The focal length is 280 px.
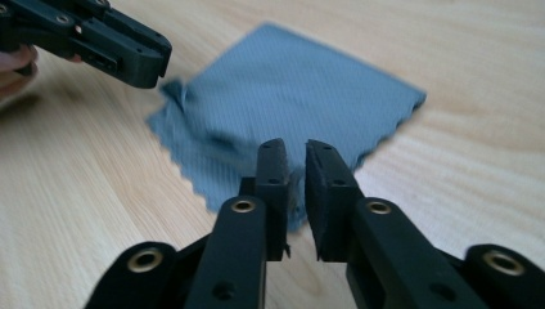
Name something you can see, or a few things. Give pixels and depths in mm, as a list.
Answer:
- cloth (289, 83): 185 mm

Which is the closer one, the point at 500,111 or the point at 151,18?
the point at 500,111

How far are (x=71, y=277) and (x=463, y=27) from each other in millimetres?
280

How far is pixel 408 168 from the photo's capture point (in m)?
0.14

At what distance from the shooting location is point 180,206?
145mm

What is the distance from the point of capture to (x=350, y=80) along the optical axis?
176mm

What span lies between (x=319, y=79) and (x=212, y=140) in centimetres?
7.9

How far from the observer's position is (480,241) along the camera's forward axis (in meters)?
0.11

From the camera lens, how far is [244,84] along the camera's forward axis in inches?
7.49

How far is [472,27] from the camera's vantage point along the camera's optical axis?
0.19 metres

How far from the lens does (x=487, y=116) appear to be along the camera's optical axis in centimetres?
14.8

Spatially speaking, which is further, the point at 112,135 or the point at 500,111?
the point at 112,135

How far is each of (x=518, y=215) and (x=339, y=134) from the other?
85mm

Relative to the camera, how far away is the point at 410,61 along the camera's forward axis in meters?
0.18

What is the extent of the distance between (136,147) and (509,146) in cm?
20.6

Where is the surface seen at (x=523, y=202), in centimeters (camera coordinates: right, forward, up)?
(10.9, 12.0, -2.1)

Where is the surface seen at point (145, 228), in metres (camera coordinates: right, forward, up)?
(-0.064, 0.141, -0.038)

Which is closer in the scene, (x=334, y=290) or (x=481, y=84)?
(x=334, y=290)
